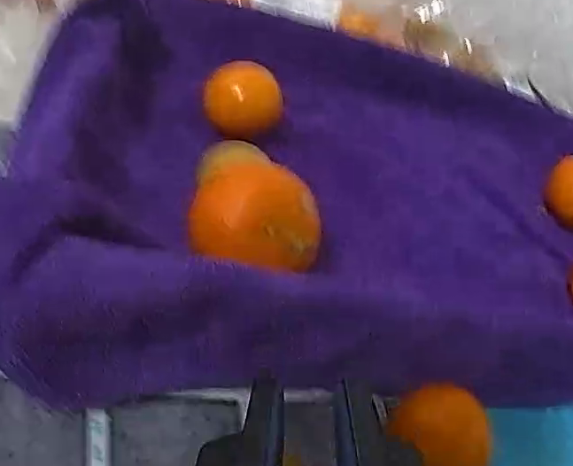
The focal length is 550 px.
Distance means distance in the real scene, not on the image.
A straight line from pixel (436, 429) to pixel (352, 235) would be 0.094 meters long.
The estimated depth of pixel (215, 291) from the camera is 0.127 meters.
distance from pixel (563, 377) to pixel (215, 291) is roughly 0.132 meters
Between pixel (474, 330) and pixel (563, 377), the lens is nearest to pixel (474, 330).
The picture puts pixel (544, 431) at a depth of 0.174 meters.
The depth of pixel (436, 429) is 0.134 meters.
The straight-line distance between pixel (544, 431) and pixel (474, 330) is 0.063 meters.
